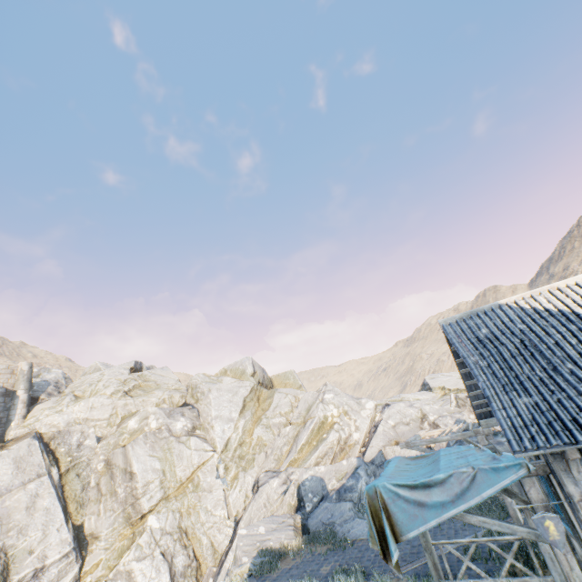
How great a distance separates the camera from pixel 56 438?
23141 millimetres

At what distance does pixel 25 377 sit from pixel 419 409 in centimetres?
3176

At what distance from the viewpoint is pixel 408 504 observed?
6.21m

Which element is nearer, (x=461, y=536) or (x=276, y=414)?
(x=461, y=536)

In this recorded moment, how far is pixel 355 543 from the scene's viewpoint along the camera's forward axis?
1175 centimetres

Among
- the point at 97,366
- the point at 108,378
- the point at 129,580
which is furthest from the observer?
the point at 97,366

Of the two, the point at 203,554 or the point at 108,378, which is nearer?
the point at 203,554

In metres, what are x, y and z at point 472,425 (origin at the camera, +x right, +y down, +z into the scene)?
(8.55, 6.32, 13.71)

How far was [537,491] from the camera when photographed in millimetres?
5523

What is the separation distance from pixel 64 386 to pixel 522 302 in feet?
114

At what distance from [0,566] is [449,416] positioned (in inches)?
1126

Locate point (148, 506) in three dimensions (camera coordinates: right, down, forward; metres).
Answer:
(-9.65, 14.58, 19.73)

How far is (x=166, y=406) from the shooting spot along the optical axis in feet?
89.9

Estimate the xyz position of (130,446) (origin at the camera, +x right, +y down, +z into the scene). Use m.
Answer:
(-12.39, 11.97, 22.47)

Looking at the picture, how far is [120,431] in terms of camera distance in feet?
79.6

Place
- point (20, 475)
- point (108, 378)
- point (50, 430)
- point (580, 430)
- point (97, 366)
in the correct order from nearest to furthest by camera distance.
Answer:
point (580, 430) → point (20, 475) → point (50, 430) → point (108, 378) → point (97, 366)

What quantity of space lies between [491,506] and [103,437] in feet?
89.3

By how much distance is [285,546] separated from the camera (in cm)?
1262

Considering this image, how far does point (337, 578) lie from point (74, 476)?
22.2m

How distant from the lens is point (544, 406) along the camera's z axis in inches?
211

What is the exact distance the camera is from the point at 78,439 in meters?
23.6

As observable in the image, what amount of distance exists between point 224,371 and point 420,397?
20.0 metres

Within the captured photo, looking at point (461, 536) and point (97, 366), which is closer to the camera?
point (461, 536)
